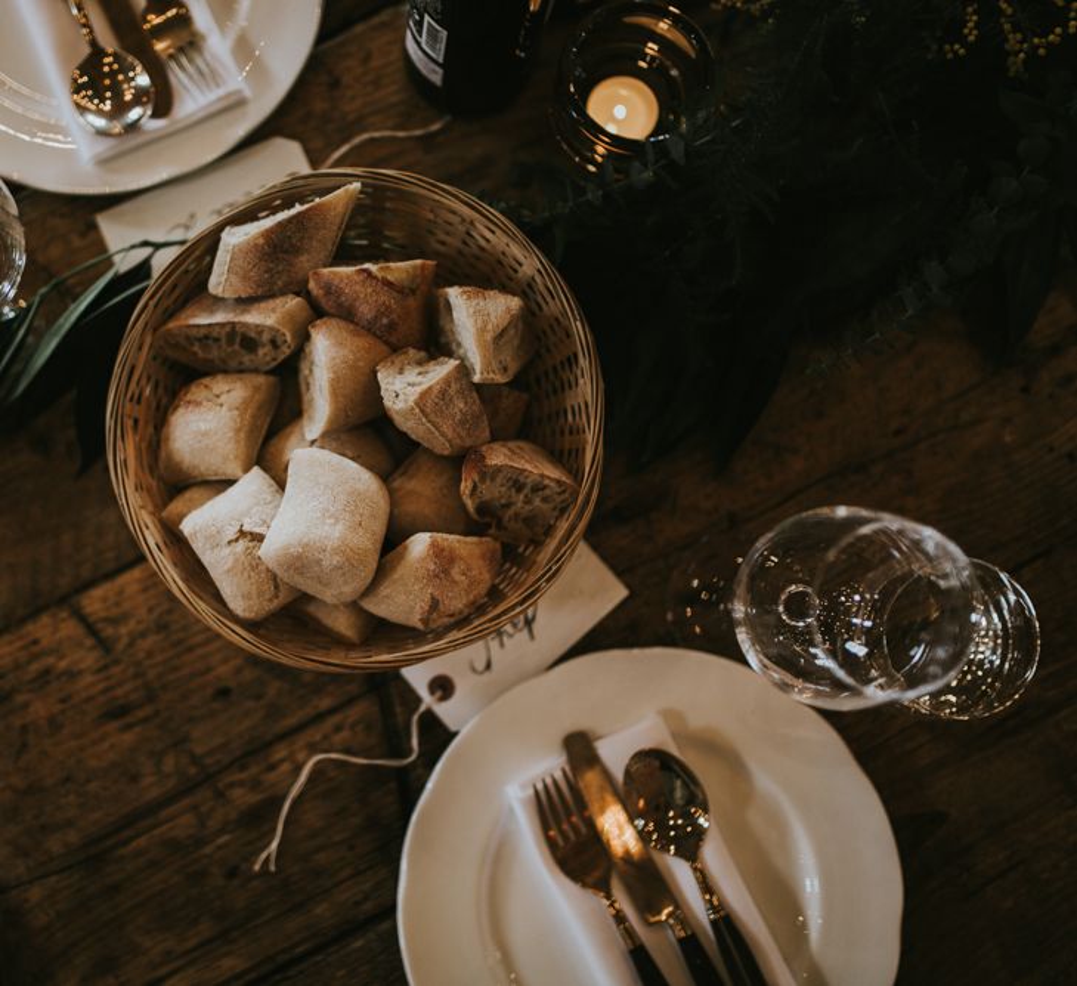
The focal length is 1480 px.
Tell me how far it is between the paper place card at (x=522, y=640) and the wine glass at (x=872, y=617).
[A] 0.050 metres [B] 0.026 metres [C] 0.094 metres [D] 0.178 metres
[D]

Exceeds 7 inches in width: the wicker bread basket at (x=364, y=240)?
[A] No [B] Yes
[B]

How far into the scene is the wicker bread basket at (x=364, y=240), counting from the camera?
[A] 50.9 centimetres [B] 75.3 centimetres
[B]

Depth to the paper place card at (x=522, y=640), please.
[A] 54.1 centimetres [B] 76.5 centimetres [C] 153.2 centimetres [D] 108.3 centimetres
[B]

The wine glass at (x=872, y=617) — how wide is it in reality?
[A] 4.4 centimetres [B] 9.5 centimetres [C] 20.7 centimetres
[B]

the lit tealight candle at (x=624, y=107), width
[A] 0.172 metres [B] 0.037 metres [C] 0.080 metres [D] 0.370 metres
[B]

